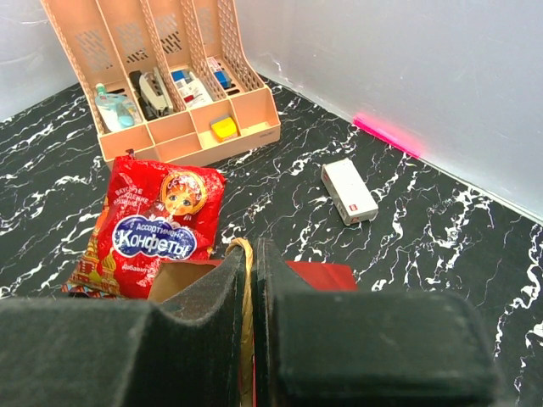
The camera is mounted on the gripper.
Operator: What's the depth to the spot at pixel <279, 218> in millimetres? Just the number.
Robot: 583
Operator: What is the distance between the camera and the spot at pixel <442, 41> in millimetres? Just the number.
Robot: 538
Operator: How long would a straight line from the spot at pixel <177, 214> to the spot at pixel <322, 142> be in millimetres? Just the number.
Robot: 353
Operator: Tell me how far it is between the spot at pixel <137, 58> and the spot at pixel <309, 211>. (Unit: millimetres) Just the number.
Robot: 525
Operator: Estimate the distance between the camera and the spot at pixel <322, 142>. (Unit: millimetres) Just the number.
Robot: 690
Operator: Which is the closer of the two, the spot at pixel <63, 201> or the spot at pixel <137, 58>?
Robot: spot at pixel <63, 201>
